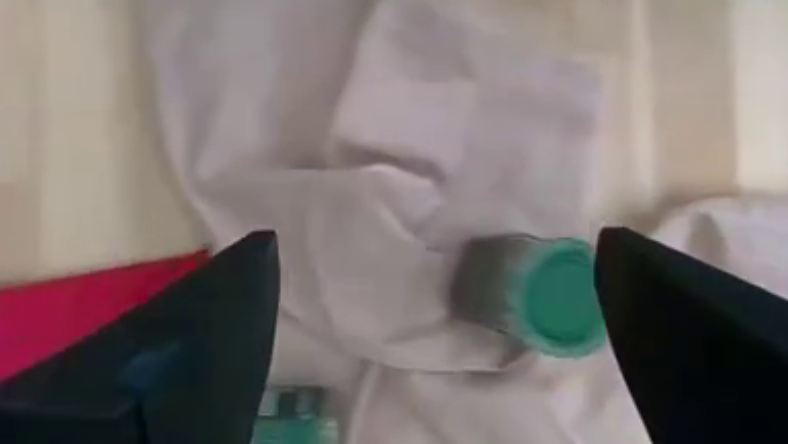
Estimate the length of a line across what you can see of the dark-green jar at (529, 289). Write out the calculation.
Physical size ~ 4.4 cm
Edge pixels: (525, 351), (533, 237)
Apparent size = sqrt((533 - 525)**2 + (351 - 237)**2) = 114 px
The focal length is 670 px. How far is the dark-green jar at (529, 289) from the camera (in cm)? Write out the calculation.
Distance = focal length * physical size / apparent size = 670 * 4.4 / 114 = 25.9 cm
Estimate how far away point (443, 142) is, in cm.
34.9
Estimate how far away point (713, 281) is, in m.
0.085
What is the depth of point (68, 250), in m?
0.350
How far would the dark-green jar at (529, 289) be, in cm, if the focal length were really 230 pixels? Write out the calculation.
Distance = focal length * physical size / apparent size = 230 * 4.4 / 114 = 8.9 cm
